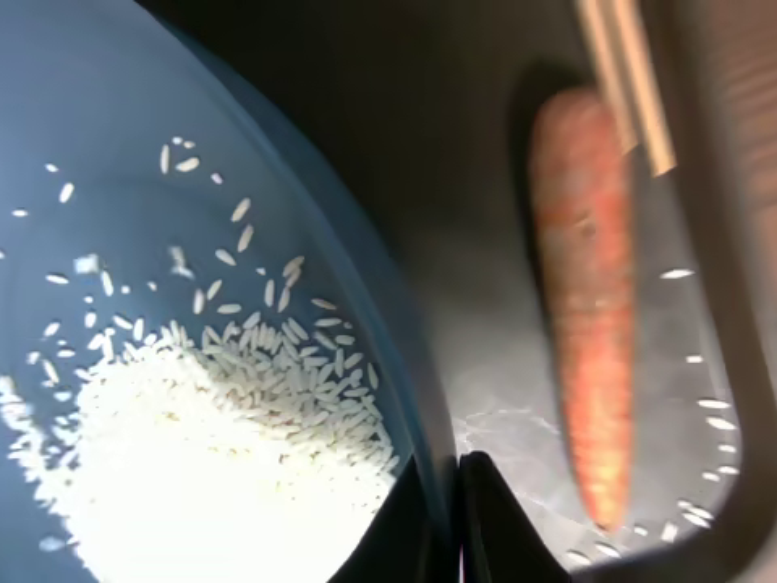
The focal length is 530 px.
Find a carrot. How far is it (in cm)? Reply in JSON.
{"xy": [578, 172], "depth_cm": 13.8}
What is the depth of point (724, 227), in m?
0.16
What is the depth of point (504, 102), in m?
0.16
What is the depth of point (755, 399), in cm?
16.3
